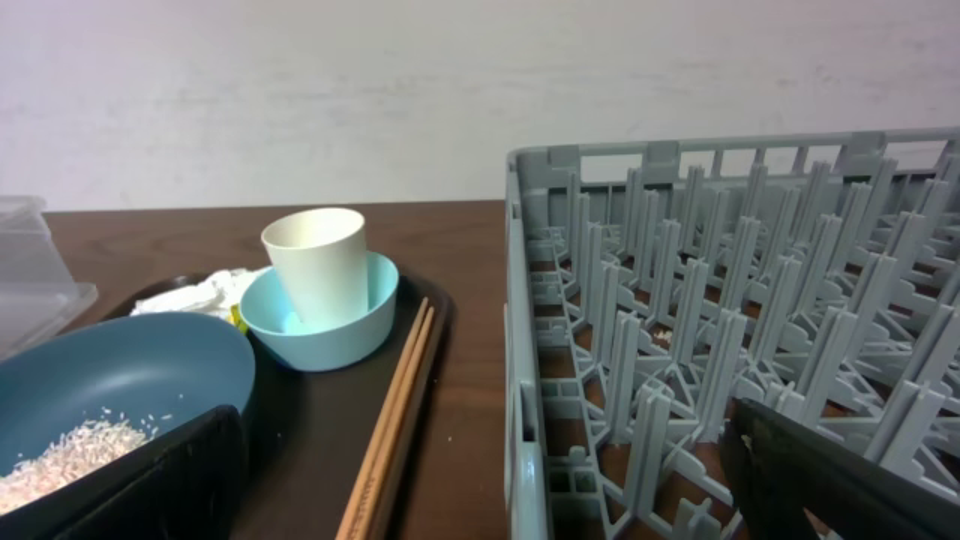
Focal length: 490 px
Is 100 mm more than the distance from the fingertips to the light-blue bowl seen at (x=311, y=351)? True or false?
false
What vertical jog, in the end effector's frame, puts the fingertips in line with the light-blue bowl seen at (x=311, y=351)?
down by 122 mm
